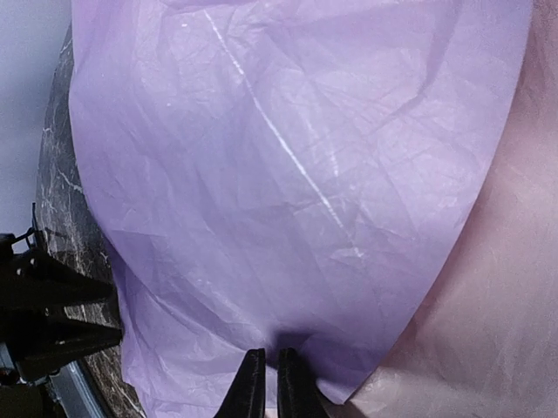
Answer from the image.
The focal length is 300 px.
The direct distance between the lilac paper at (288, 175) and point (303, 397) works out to 60 millimetres.
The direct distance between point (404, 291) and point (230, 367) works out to 74 millimetres.
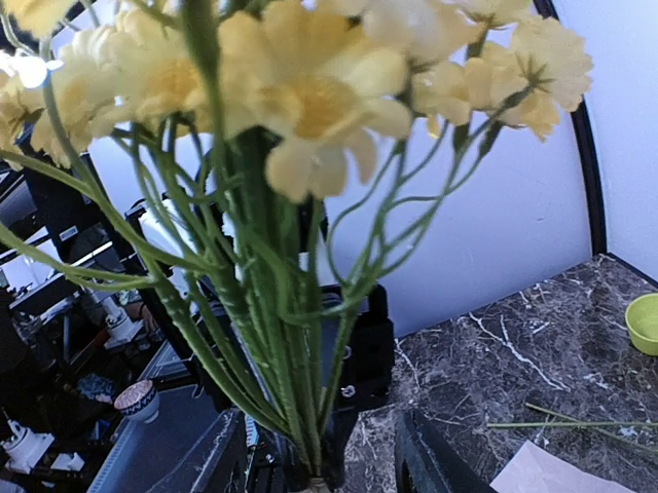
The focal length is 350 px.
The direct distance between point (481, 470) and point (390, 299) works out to 409 millimetres.
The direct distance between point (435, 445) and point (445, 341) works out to 604 millimetres.
